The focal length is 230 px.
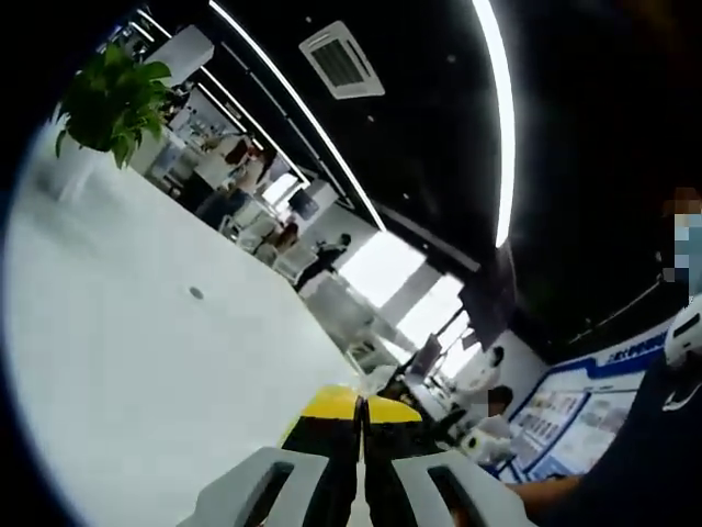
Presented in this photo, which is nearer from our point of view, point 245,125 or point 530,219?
point 530,219

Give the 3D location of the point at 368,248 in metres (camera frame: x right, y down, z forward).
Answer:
(0.133, -0.963, 5.948)

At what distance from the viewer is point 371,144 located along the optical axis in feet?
10.219

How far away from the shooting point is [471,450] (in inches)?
11.79

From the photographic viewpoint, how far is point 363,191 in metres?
4.681

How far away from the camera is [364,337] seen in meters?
2.512

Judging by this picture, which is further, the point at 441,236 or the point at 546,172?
the point at 441,236

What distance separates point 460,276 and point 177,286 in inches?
201.19

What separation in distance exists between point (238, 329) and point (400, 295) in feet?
15.977

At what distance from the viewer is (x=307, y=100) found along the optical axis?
113.42 inches

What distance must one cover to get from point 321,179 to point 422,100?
16.043 ft

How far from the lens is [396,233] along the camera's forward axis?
5704 millimetres

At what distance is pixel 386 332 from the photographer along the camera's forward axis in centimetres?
421.4

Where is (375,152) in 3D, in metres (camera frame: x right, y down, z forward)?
(0.203, -2.123, 3.245)

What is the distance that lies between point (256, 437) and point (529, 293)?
4.067m

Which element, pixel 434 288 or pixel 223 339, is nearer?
pixel 223 339

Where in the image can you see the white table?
[131, 362]

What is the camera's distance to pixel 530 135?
1241 mm
